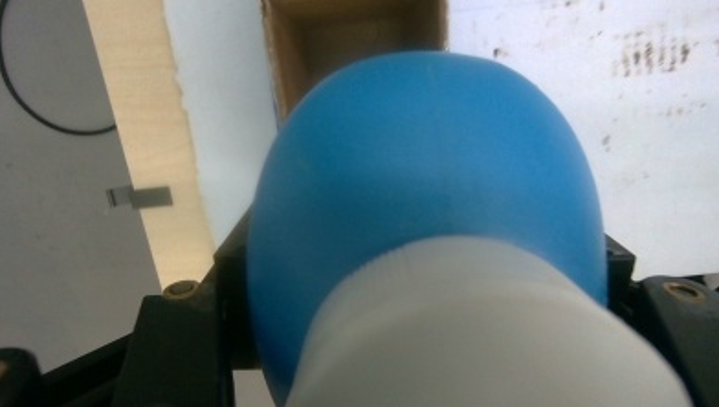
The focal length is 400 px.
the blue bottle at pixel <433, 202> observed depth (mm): 76
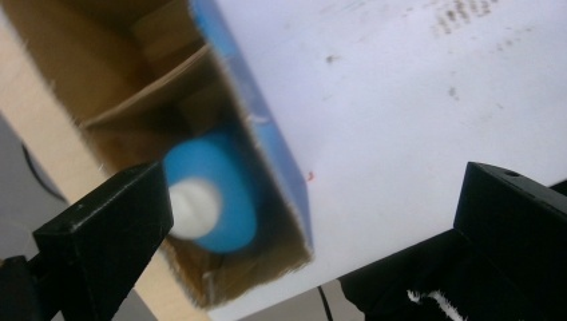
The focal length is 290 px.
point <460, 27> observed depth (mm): 309
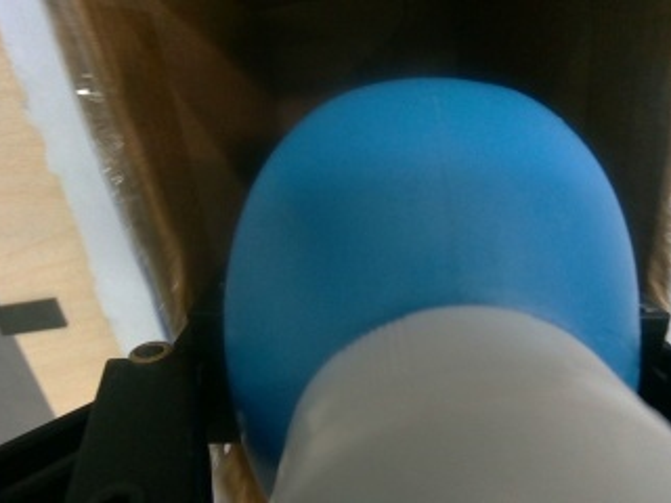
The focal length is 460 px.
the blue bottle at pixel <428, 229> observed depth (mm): 77
